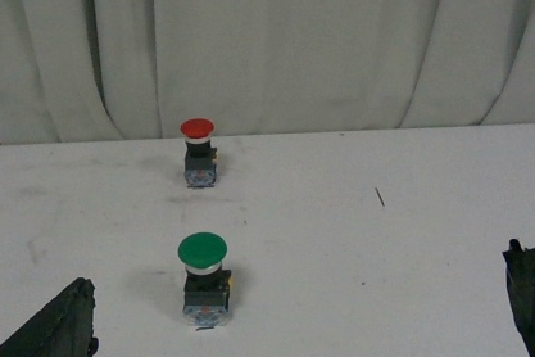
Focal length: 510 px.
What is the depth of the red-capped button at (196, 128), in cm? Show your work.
True span ≈ 3.8 cm
Edges: (180, 128), (213, 128)
Span in the image = 213 − 180 = 33 px
Depth = focal length × true span / span in the image = 510 × 3.8 / 33 = 58.7 cm
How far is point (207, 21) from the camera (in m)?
0.61
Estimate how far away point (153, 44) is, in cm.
62.8
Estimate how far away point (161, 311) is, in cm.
44.3
